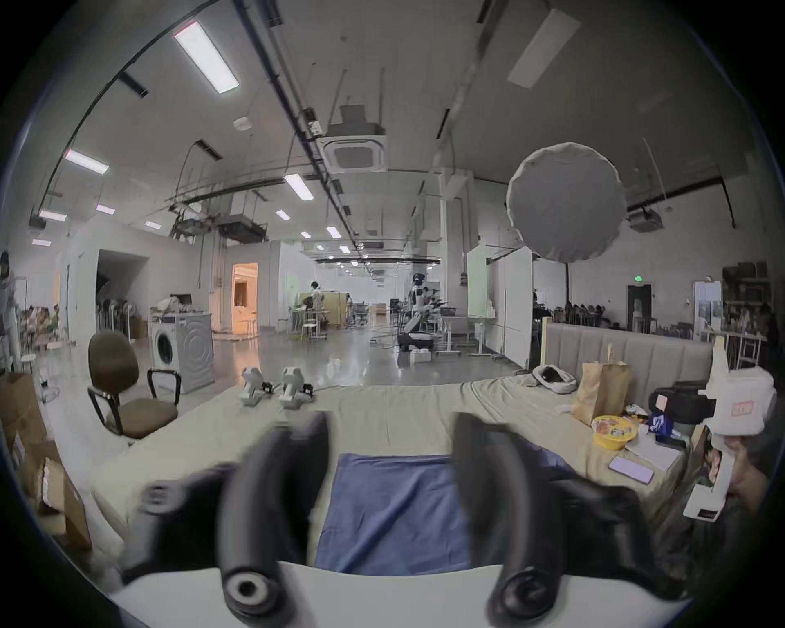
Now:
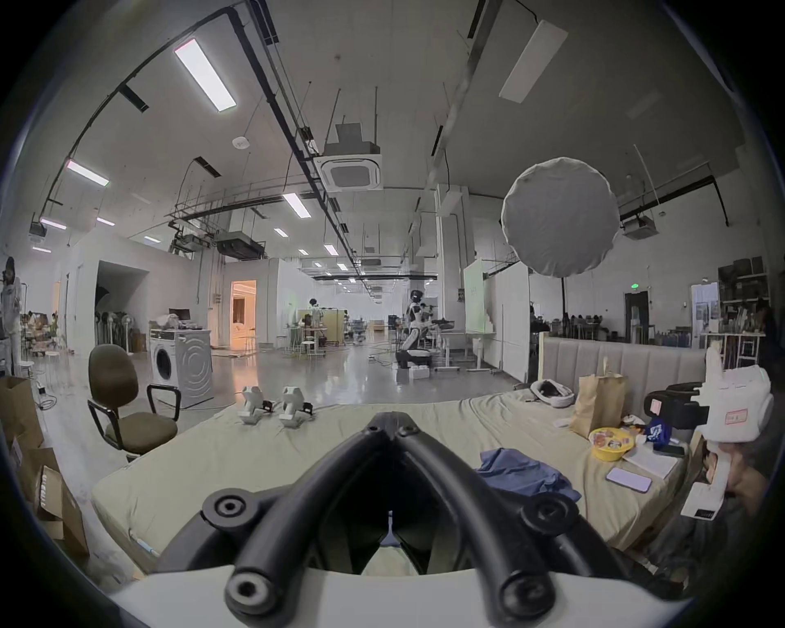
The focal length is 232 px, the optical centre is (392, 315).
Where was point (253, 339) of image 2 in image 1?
[255, 323]
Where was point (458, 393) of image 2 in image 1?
[459, 376]
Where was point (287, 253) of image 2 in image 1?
[289, 235]
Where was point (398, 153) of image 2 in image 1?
[403, 135]
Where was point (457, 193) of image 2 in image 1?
[462, 177]
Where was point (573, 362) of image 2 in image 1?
[576, 349]
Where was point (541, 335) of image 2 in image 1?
[544, 320]
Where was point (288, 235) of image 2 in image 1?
[289, 217]
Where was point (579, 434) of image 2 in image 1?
[581, 421]
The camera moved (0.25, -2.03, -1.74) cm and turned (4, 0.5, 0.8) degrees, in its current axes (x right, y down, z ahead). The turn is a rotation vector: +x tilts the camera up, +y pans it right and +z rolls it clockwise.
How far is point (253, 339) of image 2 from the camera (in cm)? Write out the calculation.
In image 1: (255, 323)
Lens distortion: too large to triangulate
Depth ~ 655.2 cm
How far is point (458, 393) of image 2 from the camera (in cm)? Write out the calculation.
In image 1: (459, 376)
Lens distortion: small
Without the rotation = (459, 376) rotated by (-4, -0.5, -0.8) degrees = (459, 393)
Parallax in x = 459 - 458 = 1 px, too small to triangulate
Depth ~ 289.9 cm
